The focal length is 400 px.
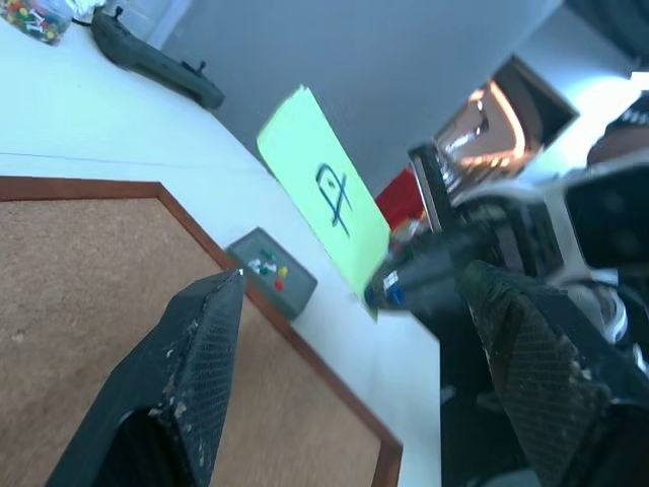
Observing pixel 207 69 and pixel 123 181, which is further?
pixel 207 69

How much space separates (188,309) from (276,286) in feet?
0.957

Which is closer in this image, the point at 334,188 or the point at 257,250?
the point at 334,188

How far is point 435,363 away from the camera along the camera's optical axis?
523 millimetres

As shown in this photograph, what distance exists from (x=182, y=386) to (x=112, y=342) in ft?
0.515

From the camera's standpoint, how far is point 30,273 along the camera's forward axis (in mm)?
188

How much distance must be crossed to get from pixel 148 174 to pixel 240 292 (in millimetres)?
306

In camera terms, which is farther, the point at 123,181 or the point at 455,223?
the point at 123,181

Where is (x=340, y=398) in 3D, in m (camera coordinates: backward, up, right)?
(-0.297, -0.111, 0.012)

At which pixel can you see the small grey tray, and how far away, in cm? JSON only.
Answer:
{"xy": [272, 276], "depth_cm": 37.1}

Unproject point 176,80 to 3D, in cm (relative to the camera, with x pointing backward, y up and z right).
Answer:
(-62.1, 26.2, -23.1)

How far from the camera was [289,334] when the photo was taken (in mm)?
307

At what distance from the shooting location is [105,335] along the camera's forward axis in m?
0.193

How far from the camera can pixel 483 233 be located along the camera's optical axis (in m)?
0.175

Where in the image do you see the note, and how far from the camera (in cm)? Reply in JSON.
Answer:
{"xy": [325, 198], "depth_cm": 14.5}

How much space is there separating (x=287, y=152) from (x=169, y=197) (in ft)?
0.718

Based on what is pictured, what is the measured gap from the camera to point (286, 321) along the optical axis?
0.313 m

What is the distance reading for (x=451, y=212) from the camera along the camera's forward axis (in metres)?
0.197

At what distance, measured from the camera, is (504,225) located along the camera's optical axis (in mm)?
178
